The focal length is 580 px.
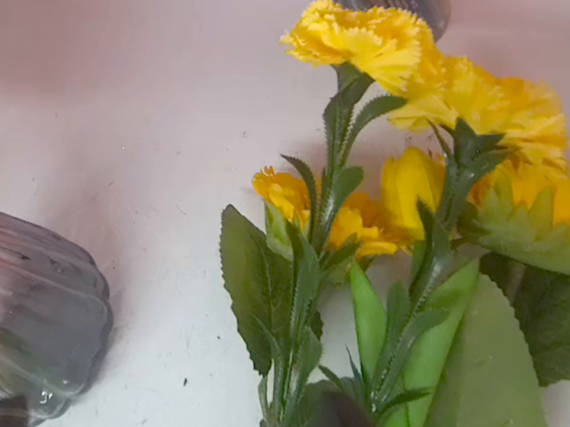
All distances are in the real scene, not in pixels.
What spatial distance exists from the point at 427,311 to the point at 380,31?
0.381 feet

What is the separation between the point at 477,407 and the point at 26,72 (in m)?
0.40

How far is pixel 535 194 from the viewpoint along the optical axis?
283 millimetres

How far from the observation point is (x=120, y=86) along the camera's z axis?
43.9 cm

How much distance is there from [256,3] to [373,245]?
0.22m

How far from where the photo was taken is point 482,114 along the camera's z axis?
0.28 meters

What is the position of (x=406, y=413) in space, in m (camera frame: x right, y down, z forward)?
(0.050, 0.079, 0.293)

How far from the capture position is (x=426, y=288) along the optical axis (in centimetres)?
28.8

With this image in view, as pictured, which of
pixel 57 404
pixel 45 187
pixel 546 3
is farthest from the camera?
pixel 45 187

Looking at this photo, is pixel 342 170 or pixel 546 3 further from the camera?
pixel 546 3

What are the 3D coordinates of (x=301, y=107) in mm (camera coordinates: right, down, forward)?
(9, -68, 396)

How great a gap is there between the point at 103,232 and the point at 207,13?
17.9 centimetres

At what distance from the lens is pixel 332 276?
305mm

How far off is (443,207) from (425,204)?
0.036 feet

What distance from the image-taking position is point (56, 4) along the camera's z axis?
490 millimetres

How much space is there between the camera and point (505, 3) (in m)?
0.39

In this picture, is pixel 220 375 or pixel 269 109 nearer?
pixel 220 375

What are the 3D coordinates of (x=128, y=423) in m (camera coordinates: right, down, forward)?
(-0.092, 0.110, 0.347)

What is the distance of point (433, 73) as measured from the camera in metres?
0.26

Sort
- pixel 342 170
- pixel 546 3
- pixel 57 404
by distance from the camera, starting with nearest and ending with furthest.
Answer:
pixel 342 170, pixel 57 404, pixel 546 3

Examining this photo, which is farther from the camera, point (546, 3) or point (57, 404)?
point (546, 3)

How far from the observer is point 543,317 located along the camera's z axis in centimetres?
30.3

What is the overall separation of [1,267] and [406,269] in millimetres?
202
